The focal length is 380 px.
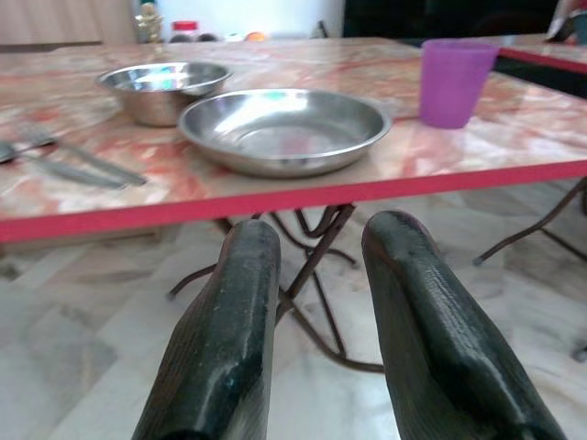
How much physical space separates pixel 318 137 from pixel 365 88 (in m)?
0.234

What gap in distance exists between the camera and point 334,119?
1.294 feet

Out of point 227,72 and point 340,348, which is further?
point 340,348

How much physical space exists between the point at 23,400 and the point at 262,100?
97.4 centimetres

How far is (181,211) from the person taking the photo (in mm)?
283

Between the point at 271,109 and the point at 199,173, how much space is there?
0.458ft

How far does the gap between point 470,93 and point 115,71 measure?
40.4 cm

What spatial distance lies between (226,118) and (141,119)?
9.3cm

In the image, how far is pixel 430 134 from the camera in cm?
39.5

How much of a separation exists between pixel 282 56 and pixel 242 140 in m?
0.509

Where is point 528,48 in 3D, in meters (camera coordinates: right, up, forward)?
(0.593, 0.442, 0.951)

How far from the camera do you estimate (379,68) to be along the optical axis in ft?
2.277

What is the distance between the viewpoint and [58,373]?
0.957 meters

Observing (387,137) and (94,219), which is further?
(387,137)

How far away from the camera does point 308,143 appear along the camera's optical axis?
36.3cm

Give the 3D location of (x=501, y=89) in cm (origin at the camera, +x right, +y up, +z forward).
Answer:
(31.1, 20.0, 56.6)

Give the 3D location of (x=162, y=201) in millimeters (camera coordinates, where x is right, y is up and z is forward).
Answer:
(-101, 14, 278)

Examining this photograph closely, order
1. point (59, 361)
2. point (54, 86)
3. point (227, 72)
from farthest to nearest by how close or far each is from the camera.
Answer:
1. point (59, 361)
2. point (54, 86)
3. point (227, 72)

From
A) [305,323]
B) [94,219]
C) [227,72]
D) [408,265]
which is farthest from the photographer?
[305,323]

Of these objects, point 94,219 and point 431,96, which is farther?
point 431,96

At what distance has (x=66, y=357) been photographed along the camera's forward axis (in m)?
1.001

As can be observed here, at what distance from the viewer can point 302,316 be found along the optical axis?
0.737 m

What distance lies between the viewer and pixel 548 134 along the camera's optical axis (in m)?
0.397
